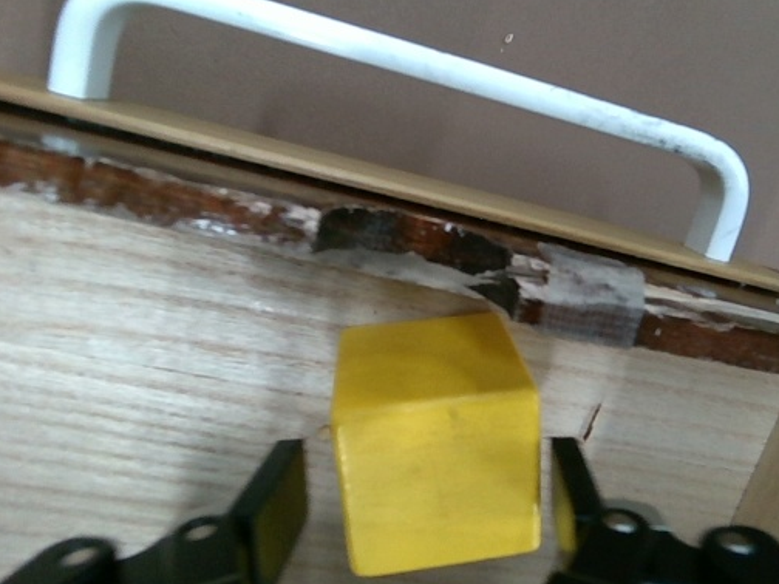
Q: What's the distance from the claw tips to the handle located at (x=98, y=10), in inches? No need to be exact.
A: Estimated at 5 inches.
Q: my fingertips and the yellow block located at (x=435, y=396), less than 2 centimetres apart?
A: No
